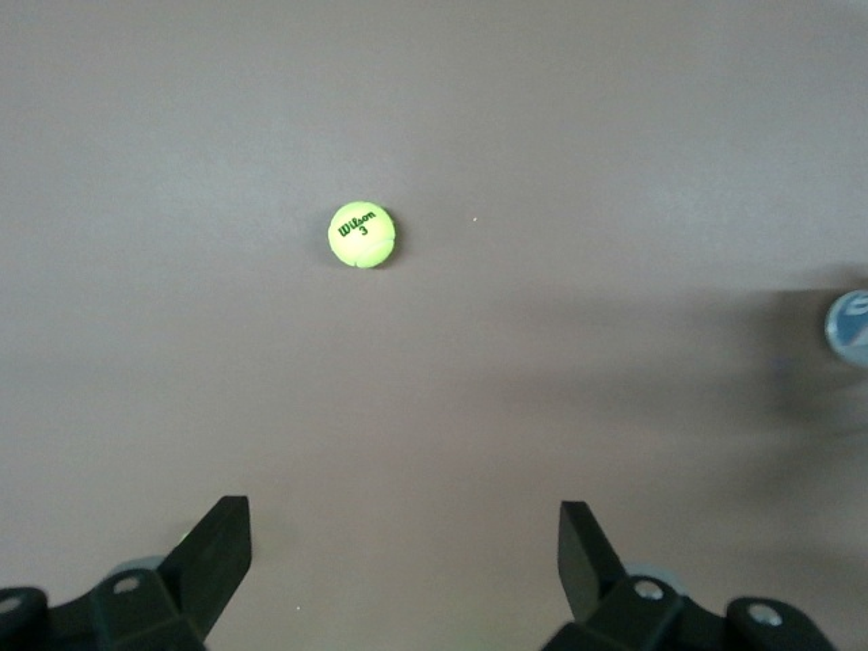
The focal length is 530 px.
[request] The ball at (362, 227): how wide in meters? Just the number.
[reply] 0.068
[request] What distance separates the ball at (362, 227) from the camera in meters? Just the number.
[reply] 0.531
